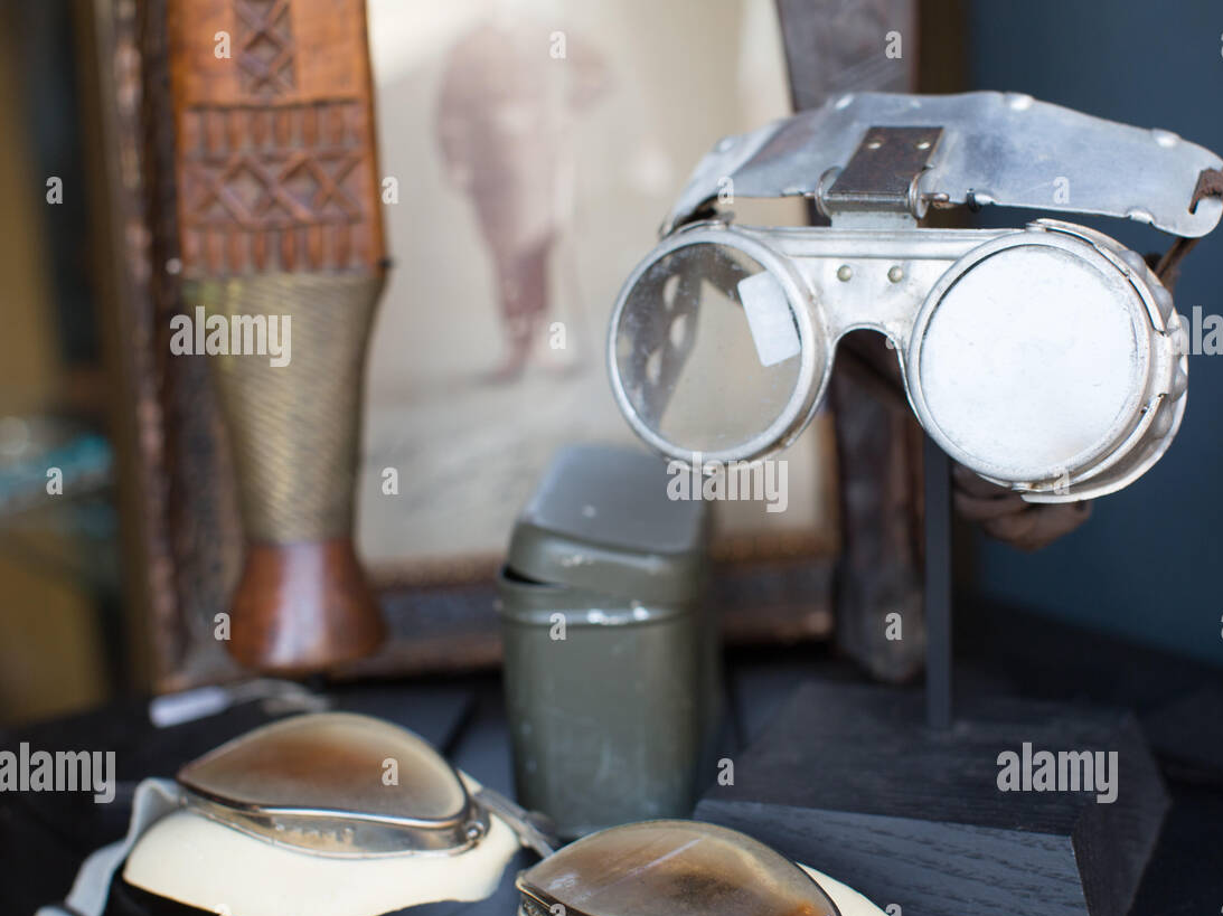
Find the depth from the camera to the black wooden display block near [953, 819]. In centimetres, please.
about 47.7 centimeters
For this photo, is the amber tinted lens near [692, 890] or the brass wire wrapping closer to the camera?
the amber tinted lens
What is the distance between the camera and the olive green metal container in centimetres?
about 53.9 centimeters
